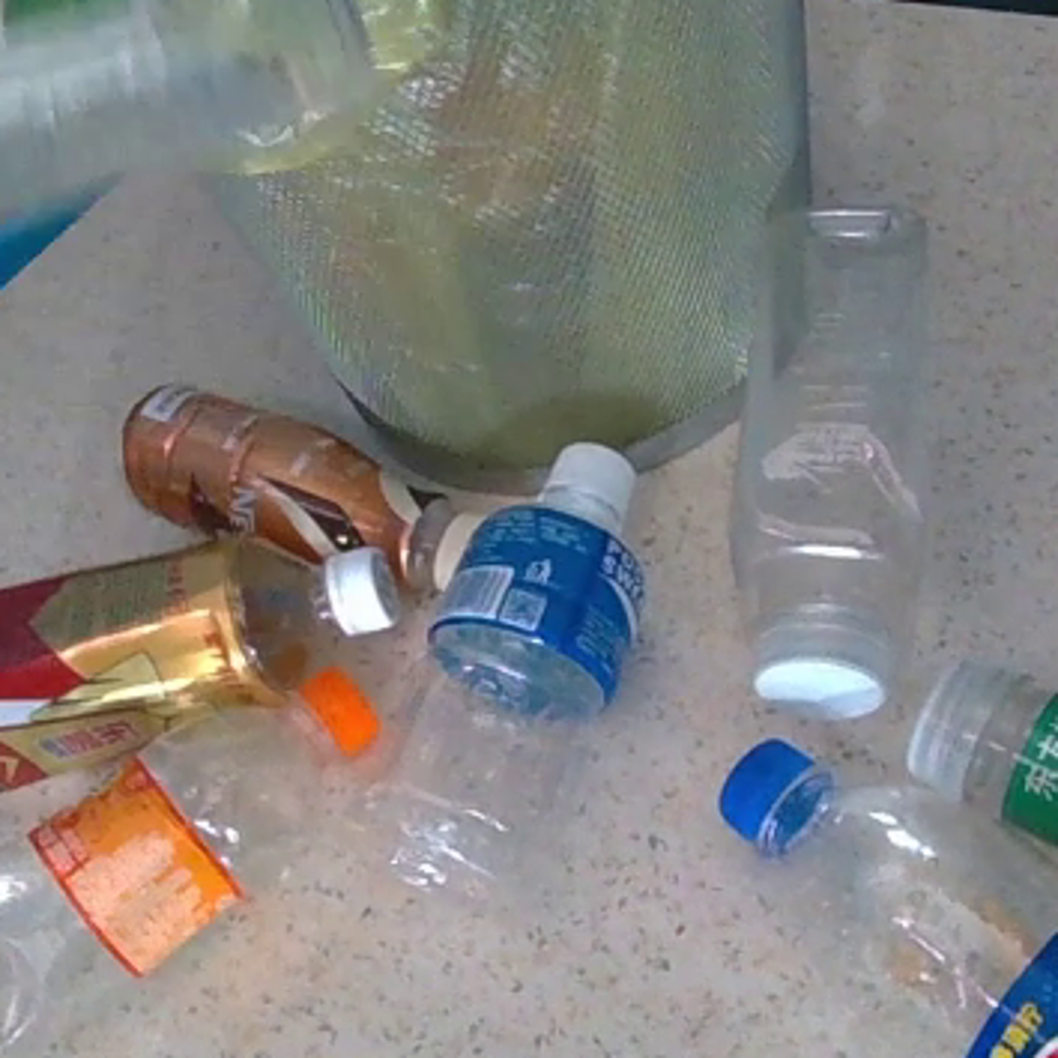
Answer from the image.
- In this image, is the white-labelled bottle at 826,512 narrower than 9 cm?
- yes
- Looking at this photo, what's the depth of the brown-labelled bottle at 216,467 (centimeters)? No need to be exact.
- Roughly 45 cm from the viewpoint.
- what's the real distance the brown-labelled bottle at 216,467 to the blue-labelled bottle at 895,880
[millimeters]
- It's about 283 mm.
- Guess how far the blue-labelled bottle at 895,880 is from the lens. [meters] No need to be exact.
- Around 0.32 m.
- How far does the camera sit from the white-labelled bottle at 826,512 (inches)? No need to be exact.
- The white-labelled bottle at 826,512 sits about 13 in away.
